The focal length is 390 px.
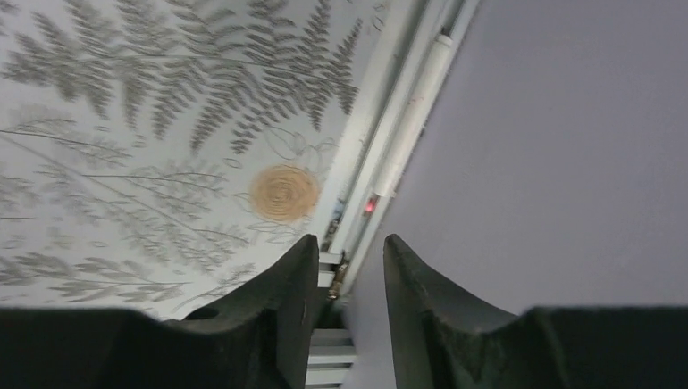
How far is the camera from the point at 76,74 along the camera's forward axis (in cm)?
17.2

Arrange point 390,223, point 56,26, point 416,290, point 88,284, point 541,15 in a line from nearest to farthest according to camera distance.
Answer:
point 416,290
point 56,26
point 541,15
point 88,284
point 390,223

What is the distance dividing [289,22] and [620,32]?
147 millimetres

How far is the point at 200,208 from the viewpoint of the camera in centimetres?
22.4

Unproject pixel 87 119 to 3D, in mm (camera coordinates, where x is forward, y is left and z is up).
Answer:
(183, 121, 36)

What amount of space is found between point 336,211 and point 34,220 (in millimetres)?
166

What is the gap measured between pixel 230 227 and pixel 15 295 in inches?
5.01

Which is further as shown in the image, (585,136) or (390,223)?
(390,223)

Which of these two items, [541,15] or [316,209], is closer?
[541,15]

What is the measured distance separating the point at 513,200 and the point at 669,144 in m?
0.07

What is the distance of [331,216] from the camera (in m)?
0.26

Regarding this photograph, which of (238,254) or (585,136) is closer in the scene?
(585,136)

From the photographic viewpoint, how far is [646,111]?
0.489 feet

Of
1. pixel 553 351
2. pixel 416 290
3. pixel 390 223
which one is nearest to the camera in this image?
pixel 553 351

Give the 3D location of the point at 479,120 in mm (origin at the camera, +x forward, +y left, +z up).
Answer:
(231, -82, 44)

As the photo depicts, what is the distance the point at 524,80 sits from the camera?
0.20 m

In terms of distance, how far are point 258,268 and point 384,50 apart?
0.16 metres

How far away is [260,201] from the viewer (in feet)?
0.76

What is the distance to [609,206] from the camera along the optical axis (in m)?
0.16

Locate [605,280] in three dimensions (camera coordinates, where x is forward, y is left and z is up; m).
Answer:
(0.157, -0.108, -0.036)

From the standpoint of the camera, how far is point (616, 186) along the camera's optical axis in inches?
6.16

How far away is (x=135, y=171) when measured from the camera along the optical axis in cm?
20.2

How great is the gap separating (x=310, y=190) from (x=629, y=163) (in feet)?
0.53
